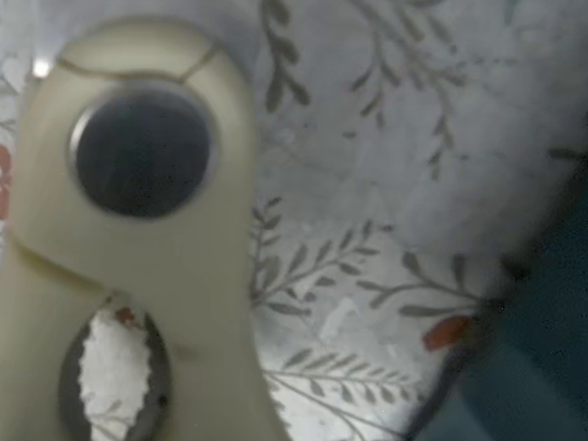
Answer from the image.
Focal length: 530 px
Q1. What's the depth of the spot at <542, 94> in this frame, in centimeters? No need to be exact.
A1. approximately 12 centimeters

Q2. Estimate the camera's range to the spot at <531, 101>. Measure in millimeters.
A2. approximately 121 millimeters

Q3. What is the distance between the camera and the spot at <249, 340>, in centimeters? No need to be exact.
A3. approximately 8 centimeters

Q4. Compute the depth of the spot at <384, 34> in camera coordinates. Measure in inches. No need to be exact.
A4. approximately 4 inches

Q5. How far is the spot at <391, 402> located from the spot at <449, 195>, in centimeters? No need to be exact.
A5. approximately 5 centimeters

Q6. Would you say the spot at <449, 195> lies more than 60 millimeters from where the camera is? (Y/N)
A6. Y

